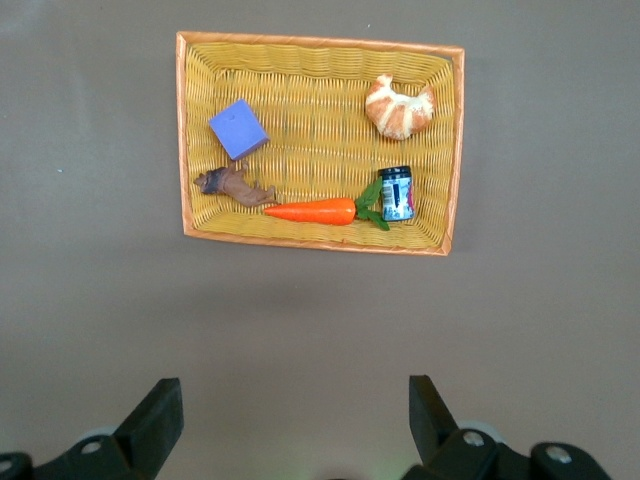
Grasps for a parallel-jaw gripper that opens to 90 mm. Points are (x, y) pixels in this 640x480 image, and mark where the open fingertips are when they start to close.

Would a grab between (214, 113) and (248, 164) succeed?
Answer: Yes

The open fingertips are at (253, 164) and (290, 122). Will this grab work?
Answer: No

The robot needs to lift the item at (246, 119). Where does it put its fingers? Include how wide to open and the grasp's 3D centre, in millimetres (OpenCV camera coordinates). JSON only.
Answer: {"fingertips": [[220, 147], [264, 115]], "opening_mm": 81, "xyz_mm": [-118, -162, 569]}

